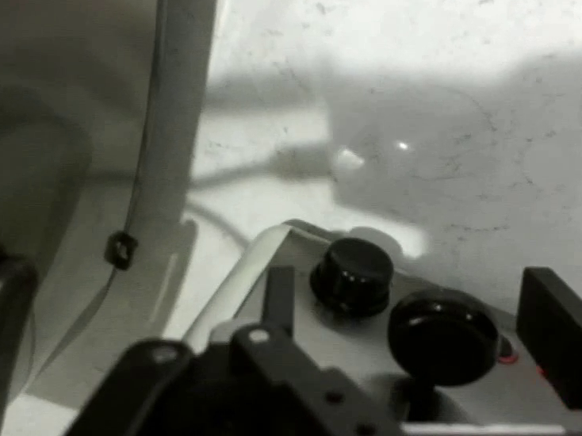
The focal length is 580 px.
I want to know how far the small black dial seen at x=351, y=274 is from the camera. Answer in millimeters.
About 195 mm.
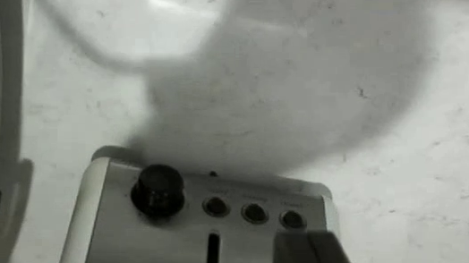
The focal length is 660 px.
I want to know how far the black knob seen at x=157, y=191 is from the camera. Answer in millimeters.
About 347 mm.
